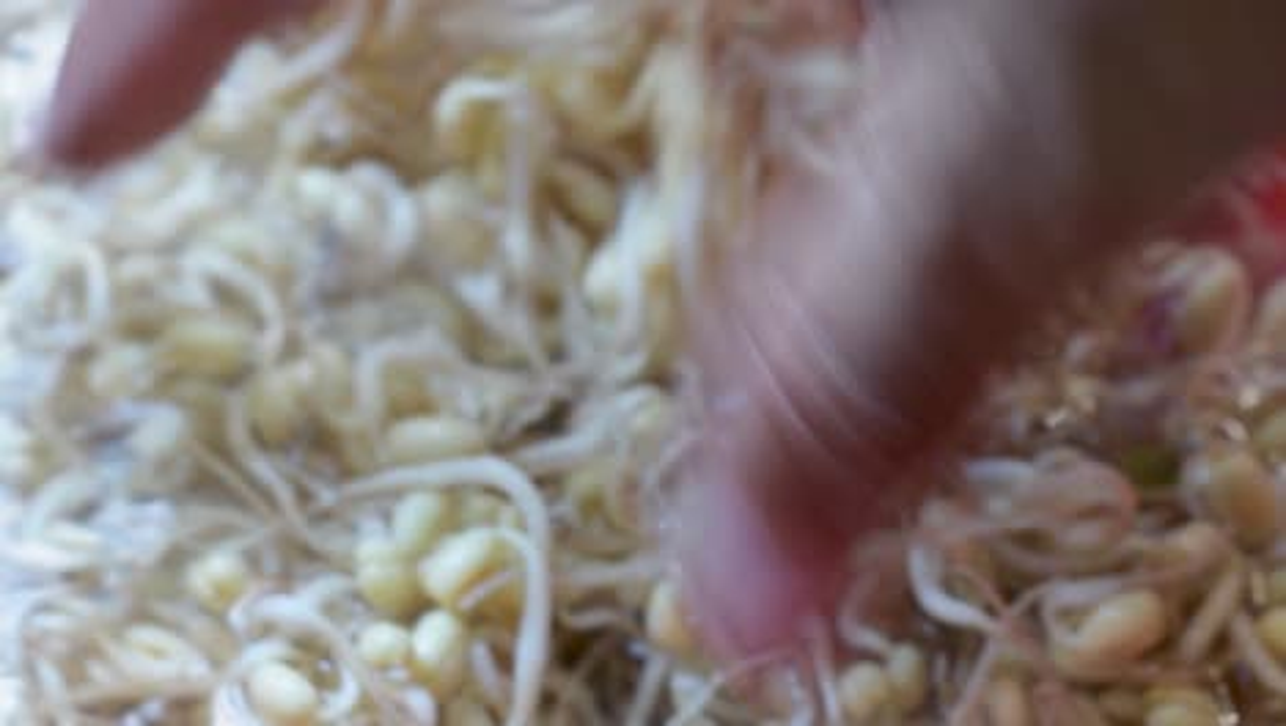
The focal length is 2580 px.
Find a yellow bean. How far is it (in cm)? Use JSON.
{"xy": [1114, 633], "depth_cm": 20.0}
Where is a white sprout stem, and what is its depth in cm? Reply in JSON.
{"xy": [270, 477], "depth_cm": 21.8}
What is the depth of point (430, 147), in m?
0.24
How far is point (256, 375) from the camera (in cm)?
22.6
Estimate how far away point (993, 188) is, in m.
0.16
